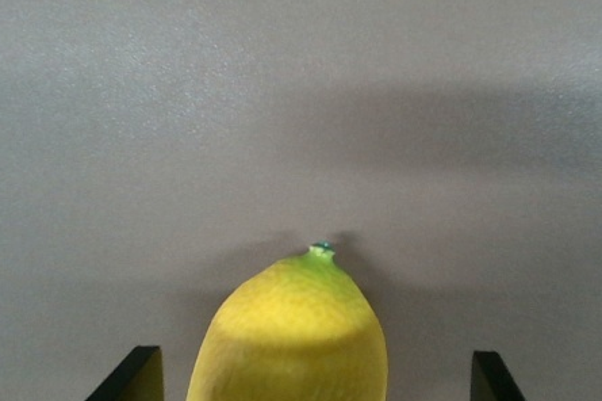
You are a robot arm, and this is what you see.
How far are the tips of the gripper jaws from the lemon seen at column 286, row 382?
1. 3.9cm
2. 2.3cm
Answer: 2
